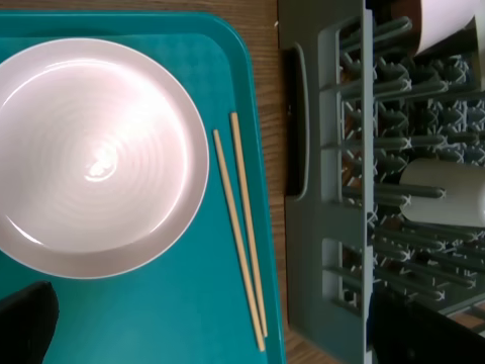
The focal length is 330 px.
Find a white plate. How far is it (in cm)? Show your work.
Pixel: (82, 148)
Opposite edges: (81, 38), (81, 277)
Apparent span = 277 - 38 = 239 px
Real span ≈ 18.0 cm
Distance = focal length * real span / apparent span = 330 * 18.0 / 239 = 24.9 cm
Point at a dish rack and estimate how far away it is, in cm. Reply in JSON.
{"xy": [385, 109], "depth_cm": 37.9}
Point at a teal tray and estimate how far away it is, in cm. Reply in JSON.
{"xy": [163, 313], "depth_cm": 30.6}
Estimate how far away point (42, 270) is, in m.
0.241
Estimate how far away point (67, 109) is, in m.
0.256
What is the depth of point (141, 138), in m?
0.281
